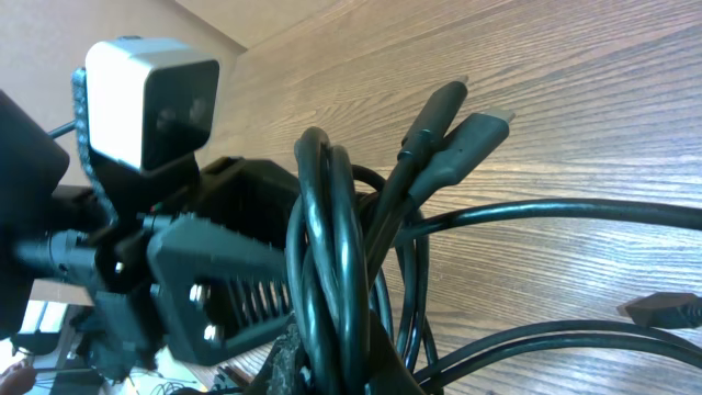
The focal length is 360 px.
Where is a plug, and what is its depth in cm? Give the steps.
Location: (669, 311)
Endpoints: (660, 292), (660, 327)
Size in the image = 327 - 292 = 35 px
True size ≈ 2.6 cm
Distance from the camera = focal length × true size / size in the image = 360 × 2.6 / 35 = 26.7 cm
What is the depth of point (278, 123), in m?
0.762
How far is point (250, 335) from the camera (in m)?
0.145
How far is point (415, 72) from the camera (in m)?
0.520
